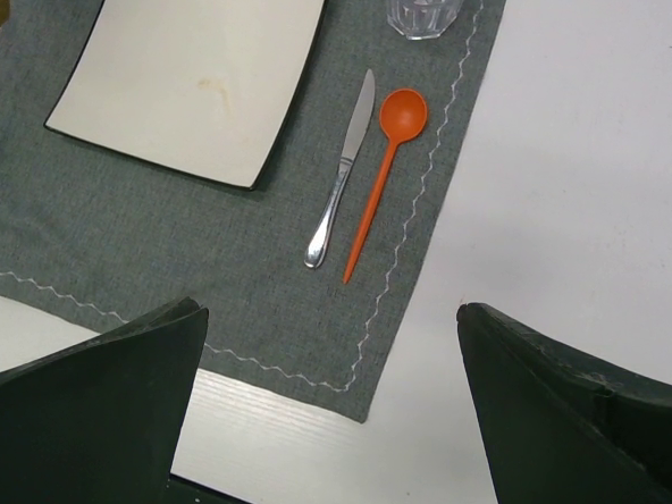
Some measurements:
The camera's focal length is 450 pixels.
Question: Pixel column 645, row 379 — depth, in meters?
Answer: Around 0.081 m.

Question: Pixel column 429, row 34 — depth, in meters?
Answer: Around 0.402 m.

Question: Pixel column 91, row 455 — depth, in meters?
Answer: Around 0.081 m.

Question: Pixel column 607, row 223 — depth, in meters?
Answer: Around 0.374 m.

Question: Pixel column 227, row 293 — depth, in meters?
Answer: Around 0.393 m.

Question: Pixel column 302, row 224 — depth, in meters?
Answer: Around 0.394 m.

